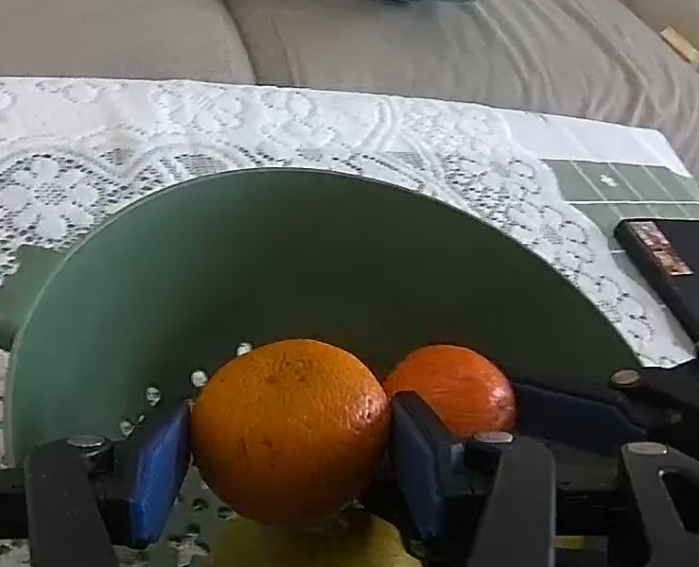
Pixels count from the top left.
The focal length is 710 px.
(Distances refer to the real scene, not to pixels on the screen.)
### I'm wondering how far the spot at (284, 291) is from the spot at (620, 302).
9 inches

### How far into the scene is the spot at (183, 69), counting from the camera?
18 inches

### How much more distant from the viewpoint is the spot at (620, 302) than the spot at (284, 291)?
6 inches

